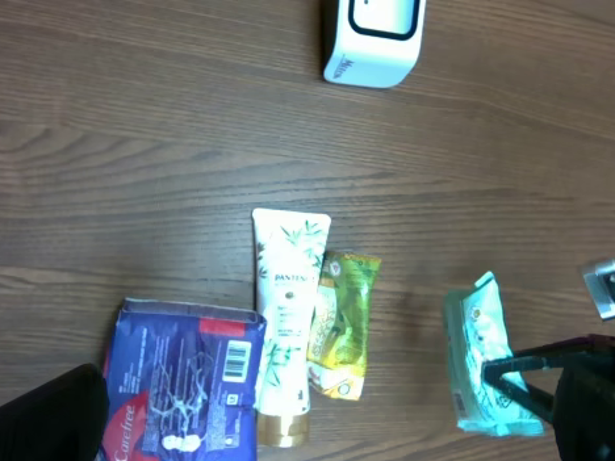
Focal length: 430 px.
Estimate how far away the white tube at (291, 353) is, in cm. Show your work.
True size: about 21.3 cm
Endpoints: (291, 212), (291, 445)
Size in the image = 445 - 212 = 233 px
Depth = focal length * true size / size in the image = 430 * 21.3 / 233 = 39.3 cm
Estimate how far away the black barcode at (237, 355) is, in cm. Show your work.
True size: about 3.4 cm
Endpoints: (233, 381), (240, 340)
Size in the image = sqrt((240 - 233)^2 + (381 - 340)^2) = 42 px
Depth = focal length * true size / size in the image = 430 * 3.4 / 42 = 34.8 cm
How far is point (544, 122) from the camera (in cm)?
54.1
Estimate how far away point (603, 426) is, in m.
0.072
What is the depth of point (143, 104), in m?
0.396
